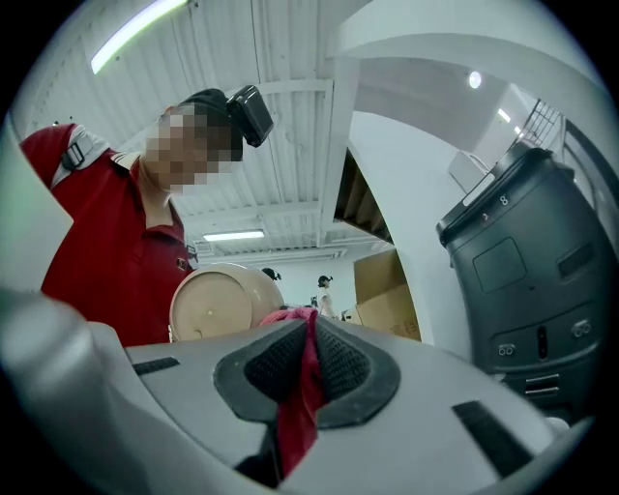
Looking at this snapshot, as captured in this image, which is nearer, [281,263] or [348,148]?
[348,148]

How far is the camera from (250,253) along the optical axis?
3.722m

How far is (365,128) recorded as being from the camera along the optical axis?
5.030 feet

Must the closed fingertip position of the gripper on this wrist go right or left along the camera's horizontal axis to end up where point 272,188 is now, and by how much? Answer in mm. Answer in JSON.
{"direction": "left", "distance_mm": 610}

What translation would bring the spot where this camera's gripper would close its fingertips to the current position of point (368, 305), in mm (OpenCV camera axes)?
(337, 292, 677)

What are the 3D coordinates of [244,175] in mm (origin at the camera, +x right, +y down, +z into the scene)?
(-980, -1045, 1894)

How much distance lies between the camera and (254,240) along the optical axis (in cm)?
338.4

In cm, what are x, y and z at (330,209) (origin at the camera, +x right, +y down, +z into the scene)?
(31.2, -62.2, 234.6)

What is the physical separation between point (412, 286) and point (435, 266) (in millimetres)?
167

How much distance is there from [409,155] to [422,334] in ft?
5.375

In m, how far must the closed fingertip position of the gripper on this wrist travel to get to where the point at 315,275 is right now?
3.589

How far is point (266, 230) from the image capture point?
2.982 meters

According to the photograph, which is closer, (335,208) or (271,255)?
(335,208)

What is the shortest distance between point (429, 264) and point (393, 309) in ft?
1.091

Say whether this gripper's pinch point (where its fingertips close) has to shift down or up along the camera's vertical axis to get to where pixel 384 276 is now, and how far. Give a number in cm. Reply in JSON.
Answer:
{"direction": "down", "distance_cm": 12.5}

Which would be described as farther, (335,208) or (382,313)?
(335,208)

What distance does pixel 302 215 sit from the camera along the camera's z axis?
2792 mm

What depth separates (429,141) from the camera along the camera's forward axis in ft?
5.027

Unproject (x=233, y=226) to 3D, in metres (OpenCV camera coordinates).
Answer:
(-1.607, -0.419, 2.788)

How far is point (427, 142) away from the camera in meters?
1.490

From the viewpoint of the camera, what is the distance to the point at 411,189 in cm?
92.0

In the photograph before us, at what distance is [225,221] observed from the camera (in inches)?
103.04

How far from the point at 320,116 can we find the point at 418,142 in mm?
1338

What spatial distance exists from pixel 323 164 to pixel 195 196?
2151mm

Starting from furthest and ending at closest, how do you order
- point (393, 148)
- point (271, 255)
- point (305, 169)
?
point (271, 255) → point (305, 169) → point (393, 148)

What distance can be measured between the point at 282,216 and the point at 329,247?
139.4 centimetres

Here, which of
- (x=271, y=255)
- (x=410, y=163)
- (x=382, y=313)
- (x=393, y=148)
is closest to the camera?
(x=382, y=313)
